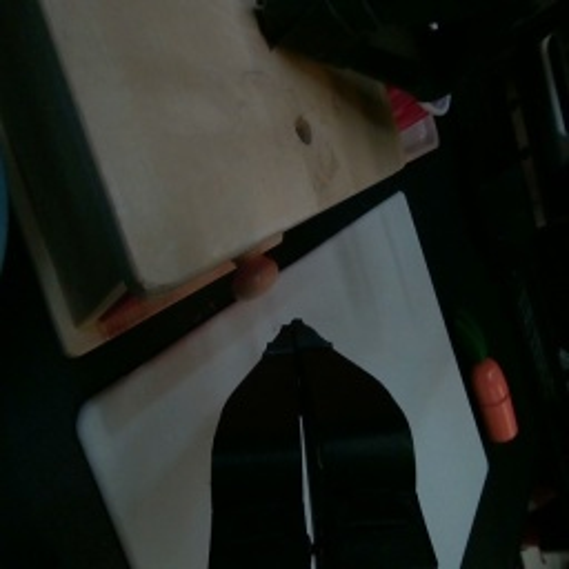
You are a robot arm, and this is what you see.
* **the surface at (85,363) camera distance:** 17 cm.
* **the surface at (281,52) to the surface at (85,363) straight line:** 14 cm.
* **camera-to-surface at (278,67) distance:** 13 cm.
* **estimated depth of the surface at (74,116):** 8 cm.
